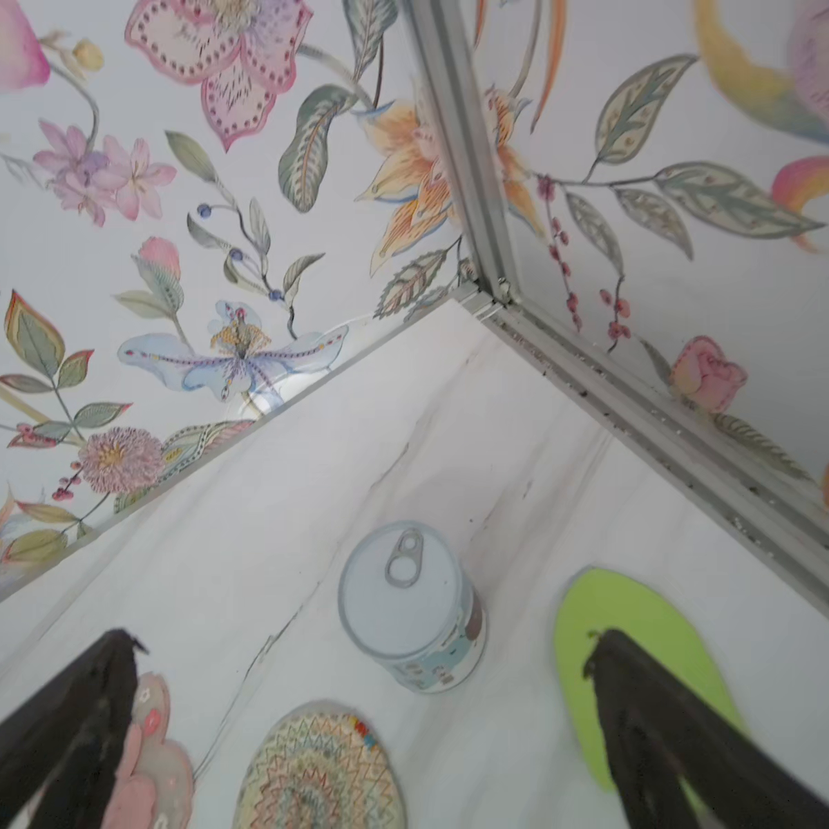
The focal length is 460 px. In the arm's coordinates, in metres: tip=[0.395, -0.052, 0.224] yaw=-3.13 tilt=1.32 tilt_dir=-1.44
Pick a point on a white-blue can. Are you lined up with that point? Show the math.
White-blue can: pixel (409, 602)
Spot straight below the gripper: (533, 812)
Gap right in the picture ≈ -0.035 m
Gap up in the picture ≈ 0.078 m
Picture right, in the arm's axes = (cos(yaw), sin(yaw)) = (cos(-3.13), sin(-3.13)) = (-1.000, -0.012)
Picture up, in the arm's axes = (-sin(yaw), cos(yaw)) = (0.012, -1.000)
Move = gap right · picture right + gap up · picture up = -0.035 · (-1.000, -0.012) + 0.078 · (0.012, -1.000) = (0.036, -0.078) m
Target = tip + move = (0.395, -0.052) + (0.036, -0.078) = (0.431, -0.130) m
Length of the move = √(0.036² + (-0.078)²) = 0.086 m
Lined up (within 0.02 m)? 0.086 ≥ 0.02, so no
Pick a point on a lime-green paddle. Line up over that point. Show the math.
Lime-green paddle: pixel (607, 599)
Spot straight below the gripper: (533, 812)
Gap right in the picture ≈ 0.066 m
Gap up in the picture ≈ 0.082 m
Picture right, in the arm's axes = (cos(yaw), sin(yaw)) = (cos(-3.13), sin(-3.13)) = (-1.000, -0.012)
Picture up, in the arm's axes = (-sin(yaw), cos(yaw)) = (0.012, -1.000)
Move = gap right · picture right + gap up · picture up = 0.066 · (-1.000, -0.012) + 0.082 · (0.012, -1.000) = (-0.065, -0.083) m
Target = tip + move = (0.395, -0.052) + (-0.065, -0.083) = (0.330, -0.135) m
Length of the move = √((-0.065)² + (-0.083)²) = 0.105 m
Lined up already (within 0.02 m)? 0.105 ≥ 0.02, so no
